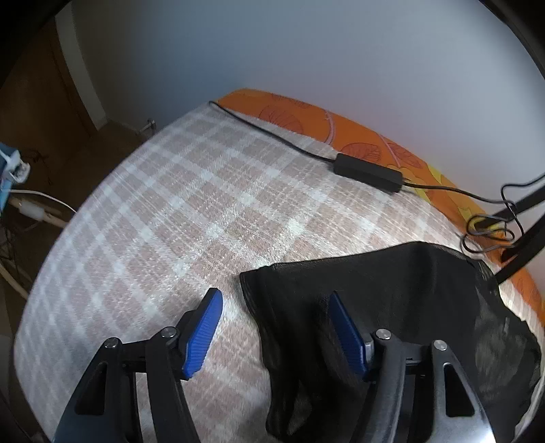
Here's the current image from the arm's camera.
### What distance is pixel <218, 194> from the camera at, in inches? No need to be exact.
7 in

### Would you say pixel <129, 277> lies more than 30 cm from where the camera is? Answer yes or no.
no

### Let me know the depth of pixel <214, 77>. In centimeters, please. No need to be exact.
28 cm

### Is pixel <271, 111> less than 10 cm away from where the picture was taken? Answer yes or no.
no

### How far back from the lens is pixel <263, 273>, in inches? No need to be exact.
5 in

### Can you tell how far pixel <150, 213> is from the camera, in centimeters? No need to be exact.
17 cm

